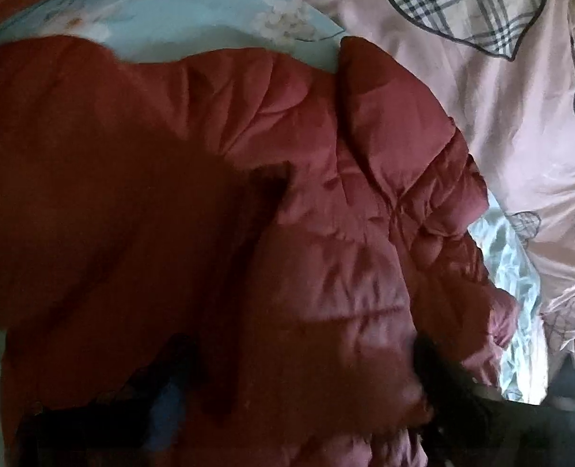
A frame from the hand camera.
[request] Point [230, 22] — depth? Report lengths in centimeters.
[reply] Its depth is about 20.3 cm.
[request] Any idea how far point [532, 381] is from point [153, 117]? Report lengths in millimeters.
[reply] That's roughly 1271 mm.
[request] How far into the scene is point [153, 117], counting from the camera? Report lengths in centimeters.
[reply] I'd estimate 13.2 cm.
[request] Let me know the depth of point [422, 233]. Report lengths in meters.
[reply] Its depth is about 0.296 m.
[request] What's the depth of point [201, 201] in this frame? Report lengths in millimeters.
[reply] 142 mm, roughly.
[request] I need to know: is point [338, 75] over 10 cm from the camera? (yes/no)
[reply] Yes.
